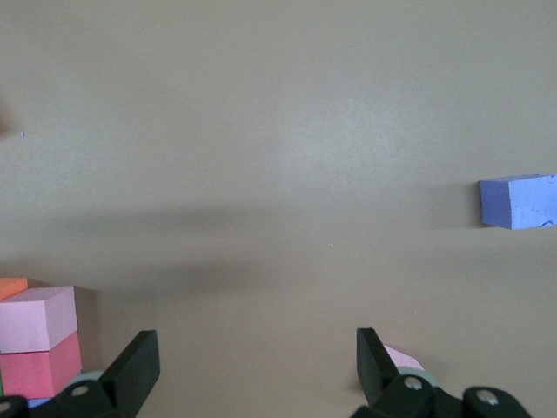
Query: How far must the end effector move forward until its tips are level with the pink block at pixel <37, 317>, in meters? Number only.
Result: 0.231
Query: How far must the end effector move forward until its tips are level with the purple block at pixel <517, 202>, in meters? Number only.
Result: 0.234
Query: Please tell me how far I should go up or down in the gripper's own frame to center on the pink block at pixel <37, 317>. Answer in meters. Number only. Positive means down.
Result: +0.096
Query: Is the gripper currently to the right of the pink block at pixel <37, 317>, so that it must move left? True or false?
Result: True.
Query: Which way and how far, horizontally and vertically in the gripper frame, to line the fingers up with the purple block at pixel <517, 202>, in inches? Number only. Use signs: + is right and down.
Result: [+11.5, -1.7]
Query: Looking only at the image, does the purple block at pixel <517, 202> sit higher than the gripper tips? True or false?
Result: True.
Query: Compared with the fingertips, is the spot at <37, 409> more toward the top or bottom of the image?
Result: Bottom.
